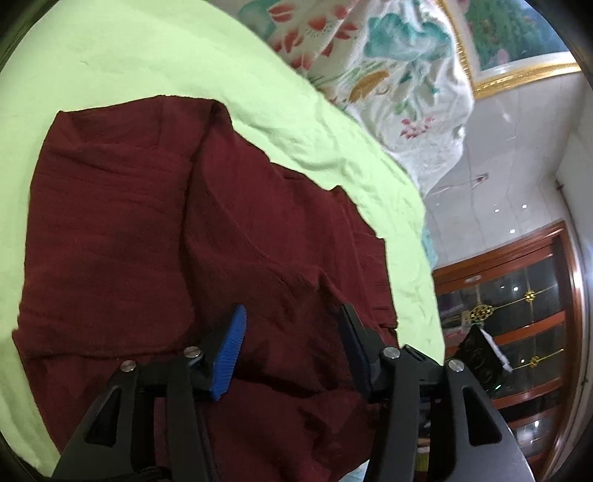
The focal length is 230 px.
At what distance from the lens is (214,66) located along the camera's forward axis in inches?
8.05

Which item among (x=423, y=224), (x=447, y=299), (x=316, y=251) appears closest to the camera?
(x=316, y=251)

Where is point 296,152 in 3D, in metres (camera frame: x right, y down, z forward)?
(0.007, -0.140, 0.313)

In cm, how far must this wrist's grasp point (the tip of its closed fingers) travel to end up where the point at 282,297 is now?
4.2

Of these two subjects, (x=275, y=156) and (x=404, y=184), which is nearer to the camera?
(x=275, y=156)

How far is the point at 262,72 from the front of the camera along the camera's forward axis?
0.271m

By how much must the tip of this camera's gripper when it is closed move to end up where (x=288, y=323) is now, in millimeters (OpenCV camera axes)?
(-2, 23, 43)

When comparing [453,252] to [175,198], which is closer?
[175,198]

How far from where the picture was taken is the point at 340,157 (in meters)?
0.376

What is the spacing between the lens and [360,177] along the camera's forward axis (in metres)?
0.426

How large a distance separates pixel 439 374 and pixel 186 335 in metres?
0.141

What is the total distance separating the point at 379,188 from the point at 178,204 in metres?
0.468

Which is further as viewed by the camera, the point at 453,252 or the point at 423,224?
the point at 453,252

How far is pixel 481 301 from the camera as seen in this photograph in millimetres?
1704

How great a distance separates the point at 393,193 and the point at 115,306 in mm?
656

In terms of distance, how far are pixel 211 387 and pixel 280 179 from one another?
20.9 centimetres

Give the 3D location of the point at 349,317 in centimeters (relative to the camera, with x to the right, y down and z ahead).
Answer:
(2.7, 3.1, 10.1)

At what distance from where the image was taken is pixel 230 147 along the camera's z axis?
0.192m

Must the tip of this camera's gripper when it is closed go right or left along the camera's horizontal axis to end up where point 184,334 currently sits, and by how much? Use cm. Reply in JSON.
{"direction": "left", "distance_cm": 6.8}

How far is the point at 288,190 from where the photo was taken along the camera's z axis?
0.241 m

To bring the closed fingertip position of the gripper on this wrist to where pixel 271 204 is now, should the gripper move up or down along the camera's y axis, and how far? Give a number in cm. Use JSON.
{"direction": "up", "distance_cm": 7.7}

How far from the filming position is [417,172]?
29.58 inches

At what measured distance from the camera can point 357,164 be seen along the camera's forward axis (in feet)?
1.398

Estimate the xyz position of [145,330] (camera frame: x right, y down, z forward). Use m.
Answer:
(-0.089, 0.049, 0.113)

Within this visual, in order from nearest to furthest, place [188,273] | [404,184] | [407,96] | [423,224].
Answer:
1. [188,273]
2. [407,96]
3. [404,184]
4. [423,224]

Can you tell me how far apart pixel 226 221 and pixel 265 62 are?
302 mm

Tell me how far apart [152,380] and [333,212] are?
24.5cm
